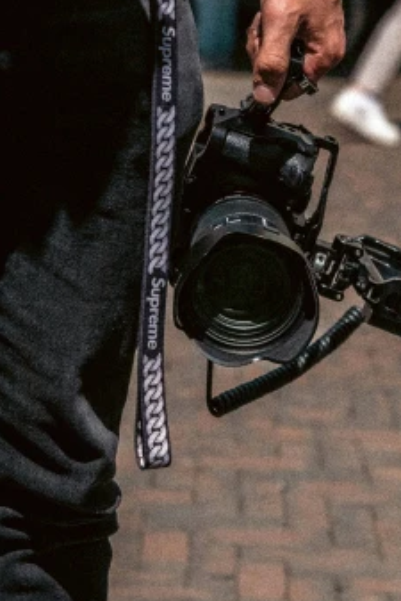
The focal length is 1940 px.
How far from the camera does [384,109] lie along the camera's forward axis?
9.24m

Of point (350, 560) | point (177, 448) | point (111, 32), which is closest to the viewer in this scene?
point (111, 32)

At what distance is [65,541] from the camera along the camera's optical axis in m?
2.11

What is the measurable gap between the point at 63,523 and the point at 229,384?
2698 mm

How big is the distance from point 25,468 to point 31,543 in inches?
3.7

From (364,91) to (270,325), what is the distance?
6.28 metres

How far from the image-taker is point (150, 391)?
6.71ft

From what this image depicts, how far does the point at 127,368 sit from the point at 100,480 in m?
0.12

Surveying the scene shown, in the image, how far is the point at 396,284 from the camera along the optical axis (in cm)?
205

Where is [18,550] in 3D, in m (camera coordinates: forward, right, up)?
(2.09, -0.19, -0.27)

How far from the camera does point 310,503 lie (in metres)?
4.06

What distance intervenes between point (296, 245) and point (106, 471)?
32 cm

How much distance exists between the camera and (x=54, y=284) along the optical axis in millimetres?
2010

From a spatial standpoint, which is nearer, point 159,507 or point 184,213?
point 184,213

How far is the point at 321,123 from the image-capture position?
8.63 metres

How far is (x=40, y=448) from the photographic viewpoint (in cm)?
204

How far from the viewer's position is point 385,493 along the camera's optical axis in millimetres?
4123

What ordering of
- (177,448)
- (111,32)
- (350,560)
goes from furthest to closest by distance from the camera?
(177,448), (350,560), (111,32)

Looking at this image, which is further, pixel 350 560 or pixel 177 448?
pixel 177 448

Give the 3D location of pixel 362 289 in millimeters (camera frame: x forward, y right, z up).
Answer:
(2072, 173, 11)

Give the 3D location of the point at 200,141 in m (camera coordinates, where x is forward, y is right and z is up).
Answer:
(2.08, 0.00, 0.17)

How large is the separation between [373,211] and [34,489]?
191 inches
